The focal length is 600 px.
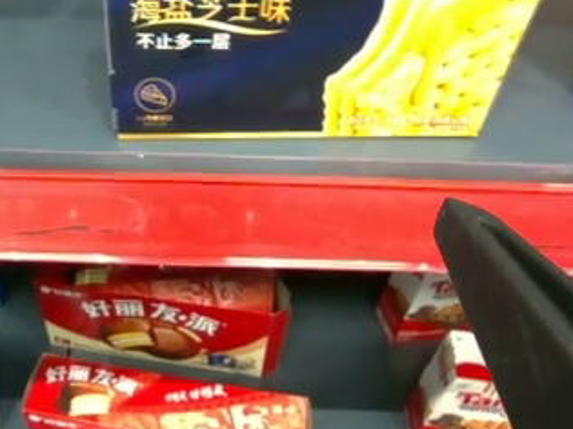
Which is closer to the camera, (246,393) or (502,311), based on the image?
(502,311)

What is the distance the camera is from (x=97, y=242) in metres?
0.26

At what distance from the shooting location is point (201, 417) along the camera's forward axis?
49.9cm

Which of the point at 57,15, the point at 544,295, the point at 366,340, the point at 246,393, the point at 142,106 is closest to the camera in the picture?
the point at 544,295

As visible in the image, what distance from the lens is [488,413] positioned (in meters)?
0.58

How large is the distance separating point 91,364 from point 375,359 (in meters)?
0.32

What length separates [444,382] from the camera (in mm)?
563

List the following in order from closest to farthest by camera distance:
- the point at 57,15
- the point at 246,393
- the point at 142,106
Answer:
the point at 142,106, the point at 57,15, the point at 246,393

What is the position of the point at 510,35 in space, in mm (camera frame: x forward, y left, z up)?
(252, -84, 69)

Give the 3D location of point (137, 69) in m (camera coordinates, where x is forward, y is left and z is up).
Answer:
(0.234, 0.060, 0.058)

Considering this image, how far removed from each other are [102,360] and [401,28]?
0.51 metres

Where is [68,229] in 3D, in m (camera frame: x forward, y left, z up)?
(0.255, 0.098, -0.007)

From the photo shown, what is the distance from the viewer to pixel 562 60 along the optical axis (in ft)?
1.14

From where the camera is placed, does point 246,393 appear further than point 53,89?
Yes

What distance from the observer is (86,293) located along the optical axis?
1.875ft

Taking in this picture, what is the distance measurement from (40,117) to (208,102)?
3.22 inches

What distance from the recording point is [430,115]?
275 mm

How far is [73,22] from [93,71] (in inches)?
2.11

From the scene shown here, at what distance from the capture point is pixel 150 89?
0.24m

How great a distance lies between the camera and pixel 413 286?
0.67 meters

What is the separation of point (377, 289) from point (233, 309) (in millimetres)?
229

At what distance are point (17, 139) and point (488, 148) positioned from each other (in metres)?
0.21

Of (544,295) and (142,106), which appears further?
(142,106)
